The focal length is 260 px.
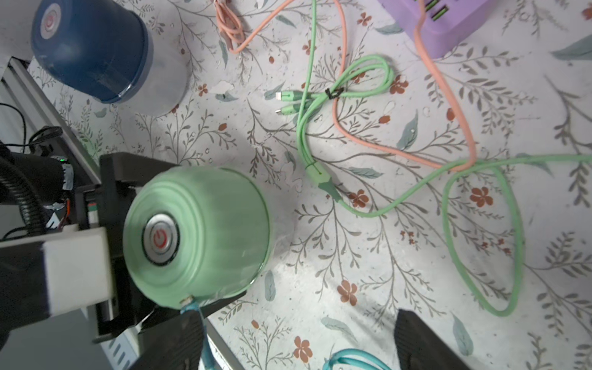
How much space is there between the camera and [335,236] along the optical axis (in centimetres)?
22.4

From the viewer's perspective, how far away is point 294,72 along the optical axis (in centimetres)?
25.6

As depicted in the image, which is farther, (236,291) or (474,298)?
(474,298)

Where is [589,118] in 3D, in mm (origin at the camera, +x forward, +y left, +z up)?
(168, -197, 42)

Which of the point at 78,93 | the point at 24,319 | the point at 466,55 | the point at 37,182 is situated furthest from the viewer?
the point at 78,93

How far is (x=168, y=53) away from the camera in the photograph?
0.928 ft

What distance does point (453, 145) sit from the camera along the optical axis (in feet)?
0.64

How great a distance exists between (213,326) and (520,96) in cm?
32.6

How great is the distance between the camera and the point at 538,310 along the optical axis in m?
0.17

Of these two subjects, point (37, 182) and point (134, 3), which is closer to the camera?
point (37, 182)

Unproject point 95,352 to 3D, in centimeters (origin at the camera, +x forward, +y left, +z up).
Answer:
(32.2, 24.8, -19.3)

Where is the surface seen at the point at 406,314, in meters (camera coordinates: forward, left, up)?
(0.091, -0.040, -0.043)

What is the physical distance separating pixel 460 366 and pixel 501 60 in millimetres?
211

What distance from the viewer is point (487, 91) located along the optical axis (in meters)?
0.19

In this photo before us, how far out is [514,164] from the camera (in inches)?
7.13

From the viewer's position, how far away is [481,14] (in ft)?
0.60

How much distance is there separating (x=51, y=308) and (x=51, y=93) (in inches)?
19.09

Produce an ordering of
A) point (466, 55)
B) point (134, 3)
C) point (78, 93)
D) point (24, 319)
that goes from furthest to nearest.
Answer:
point (78, 93) > point (134, 3) > point (466, 55) > point (24, 319)

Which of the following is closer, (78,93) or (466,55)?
(466,55)

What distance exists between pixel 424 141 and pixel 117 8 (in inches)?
11.72

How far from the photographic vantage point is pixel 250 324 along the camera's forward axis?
9.74 inches

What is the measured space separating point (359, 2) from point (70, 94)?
0.45 meters

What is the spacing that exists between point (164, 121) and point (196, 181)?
0.721 feet
